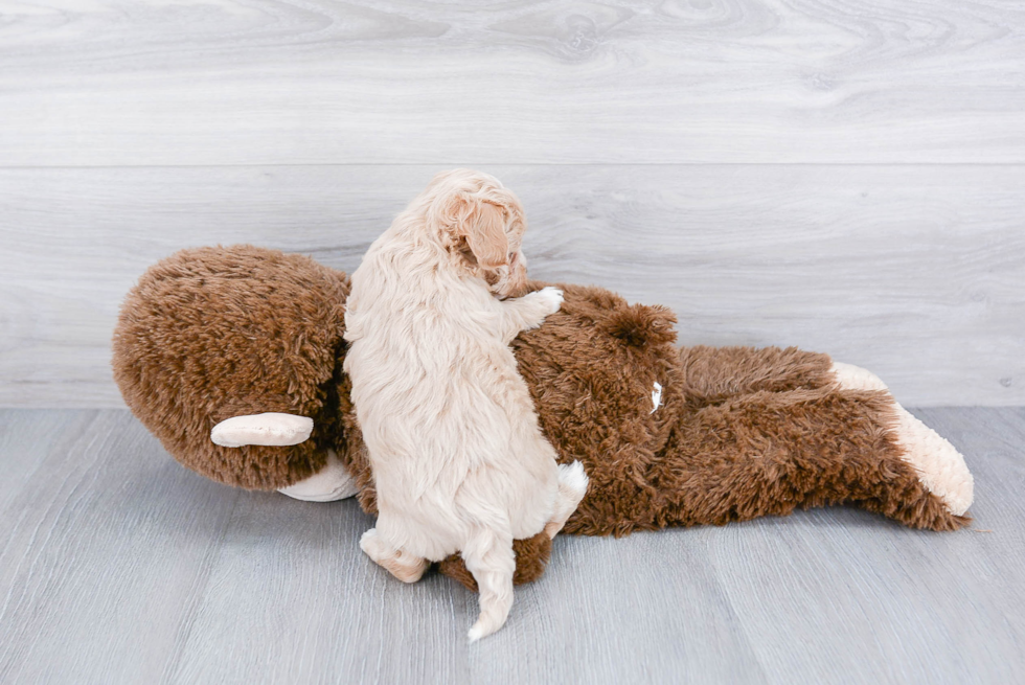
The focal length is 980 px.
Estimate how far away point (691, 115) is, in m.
0.678
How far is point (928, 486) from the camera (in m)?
0.614
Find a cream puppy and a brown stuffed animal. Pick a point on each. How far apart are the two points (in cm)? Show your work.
Cream puppy: at (453, 391), depth ≈ 54.8 cm
Brown stuffed animal: at (577, 390), depth ≈ 60.0 cm
Gap across the image ≈ 7.3 cm
Depth gap = 60.0 − 54.8 = 5.2 cm
Distance = √(gap across the image² + depth gap²) = √(7.3² + 5.2²) = 9.0 cm
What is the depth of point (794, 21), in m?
0.657
